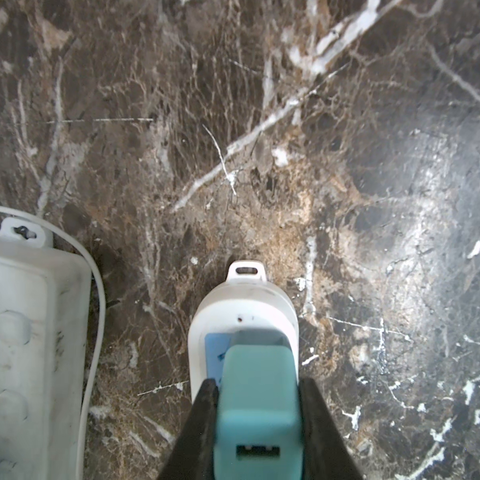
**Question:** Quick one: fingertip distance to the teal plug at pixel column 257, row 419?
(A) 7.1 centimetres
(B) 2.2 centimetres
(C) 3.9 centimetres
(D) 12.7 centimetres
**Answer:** B

